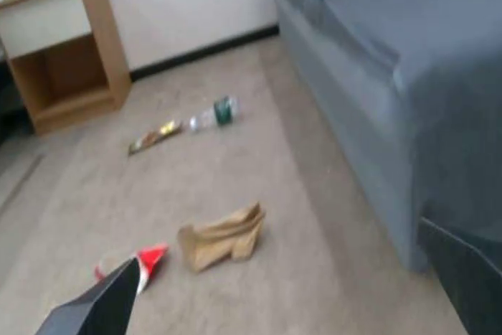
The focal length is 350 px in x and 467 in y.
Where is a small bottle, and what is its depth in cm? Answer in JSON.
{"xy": [225, 111], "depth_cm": 119.9}
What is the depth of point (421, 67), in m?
0.44
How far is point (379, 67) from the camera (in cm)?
50.5
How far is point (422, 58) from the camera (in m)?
0.44
